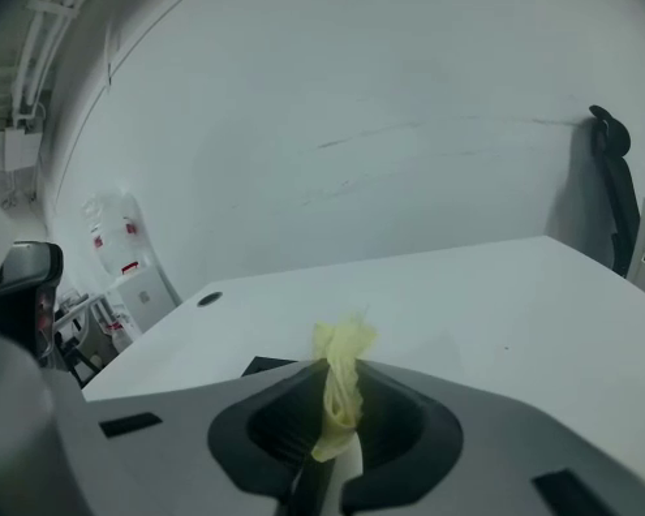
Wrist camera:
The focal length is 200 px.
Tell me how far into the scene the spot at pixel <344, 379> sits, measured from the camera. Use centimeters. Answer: 9.2 centimeters
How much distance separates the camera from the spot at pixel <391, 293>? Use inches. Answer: 10.9 inches
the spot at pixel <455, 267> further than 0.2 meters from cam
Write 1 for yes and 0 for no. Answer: 1
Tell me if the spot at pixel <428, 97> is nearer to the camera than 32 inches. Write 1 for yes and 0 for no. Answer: 1
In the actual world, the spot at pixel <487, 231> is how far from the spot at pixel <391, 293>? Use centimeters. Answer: 52.6 centimeters
